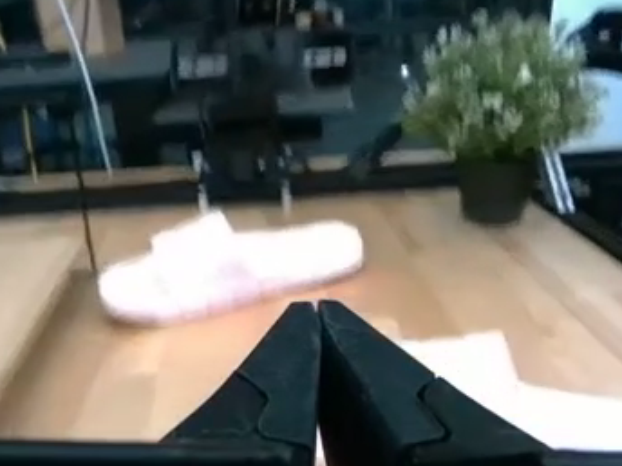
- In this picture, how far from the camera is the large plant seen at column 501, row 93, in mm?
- About 587 mm.
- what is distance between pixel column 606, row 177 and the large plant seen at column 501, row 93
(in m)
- About 0.314 m.
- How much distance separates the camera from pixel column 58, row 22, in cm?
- About 117.2 cm.
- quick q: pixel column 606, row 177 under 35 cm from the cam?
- No.
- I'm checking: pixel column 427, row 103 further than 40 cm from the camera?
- Yes.
